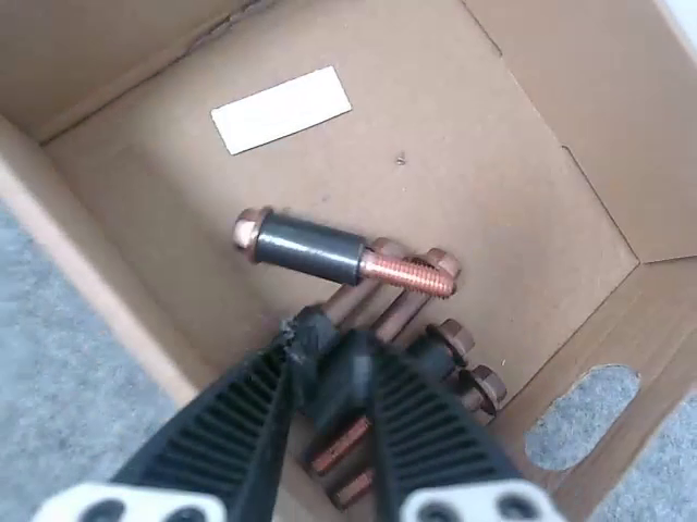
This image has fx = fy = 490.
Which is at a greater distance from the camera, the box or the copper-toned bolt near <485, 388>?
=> the box
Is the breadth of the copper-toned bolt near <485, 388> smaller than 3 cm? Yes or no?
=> yes
